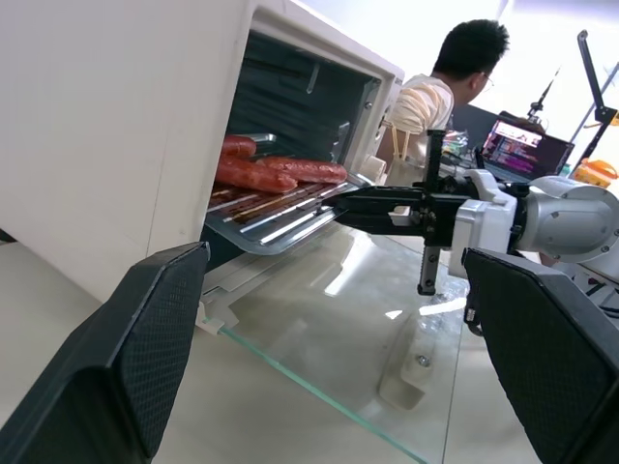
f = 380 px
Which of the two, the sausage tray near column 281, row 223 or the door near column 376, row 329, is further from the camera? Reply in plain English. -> Of the sausage tray near column 281, row 223 and the door near column 376, row 329, the more remote from the camera is the door.
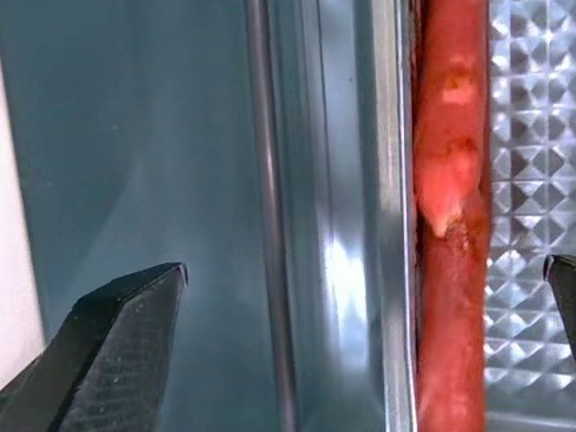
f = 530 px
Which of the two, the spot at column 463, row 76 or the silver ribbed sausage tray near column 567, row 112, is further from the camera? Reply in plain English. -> Of the spot at column 463, row 76 and the silver ribbed sausage tray near column 567, row 112, the more remote from the camera is the silver ribbed sausage tray near column 567, row 112.
